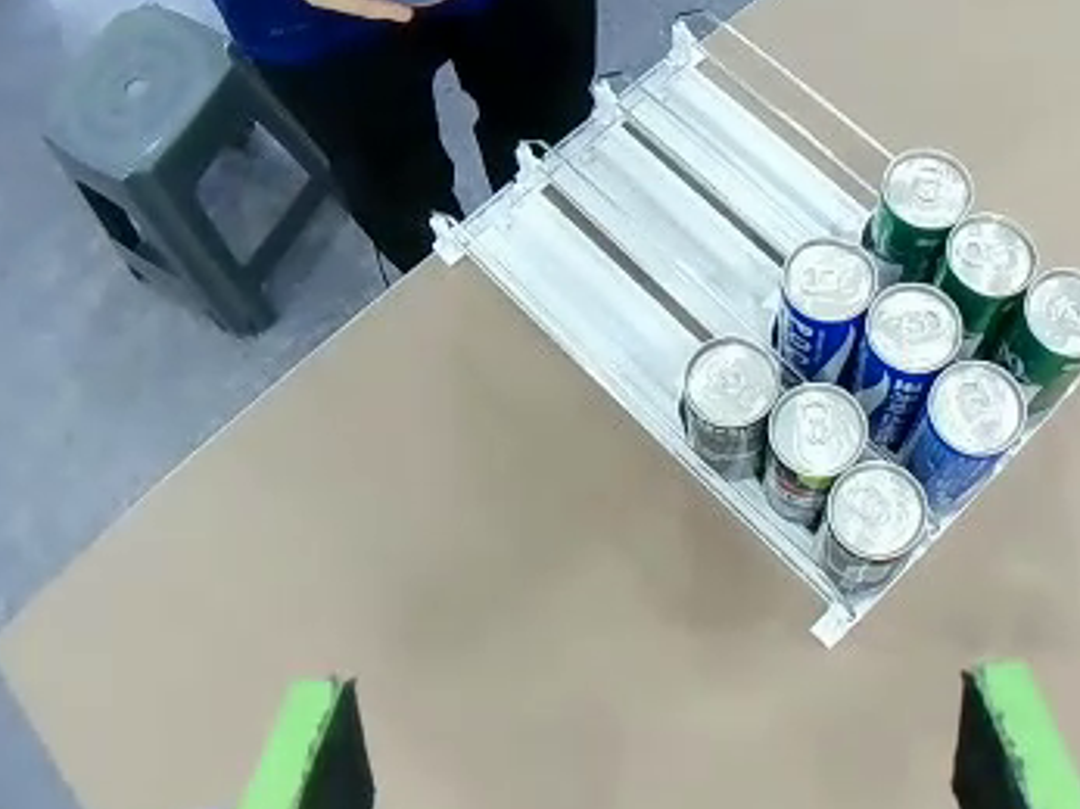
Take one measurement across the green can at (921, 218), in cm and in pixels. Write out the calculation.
True span ≈ 4.3 cm
Edge pixels: (877, 204), (951, 229)
Apparent span = √((951 - 877)² + (229 - 204)²) = 78 px
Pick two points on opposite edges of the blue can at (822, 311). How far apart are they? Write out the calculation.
True span ≈ 4.3 cm
Edge pixels: (783, 308), (864, 315)
Apparent span = √((864 - 783)² + (315 - 308)²) = 81 px
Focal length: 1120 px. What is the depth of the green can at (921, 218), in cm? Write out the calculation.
Depth = focal length × true span / apparent span = 1120 × 4.3 / 78 = 61.7 cm
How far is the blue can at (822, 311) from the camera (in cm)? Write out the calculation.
Depth = focal length × true span / apparent span = 1120 × 4.3 / 81 = 59.5 cm
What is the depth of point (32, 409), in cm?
169.4
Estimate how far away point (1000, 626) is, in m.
0.656
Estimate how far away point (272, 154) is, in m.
1.804
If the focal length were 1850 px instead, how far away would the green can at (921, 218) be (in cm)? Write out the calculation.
Depth = focal length × true span / apparent span = 1850 × 4.3 / 78 = 102.0 cm
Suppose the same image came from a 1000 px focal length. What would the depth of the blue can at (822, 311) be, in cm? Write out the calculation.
Depth = focal length × true span / apparent span = 1000 × 4.3 / 81 = 53.1 cm
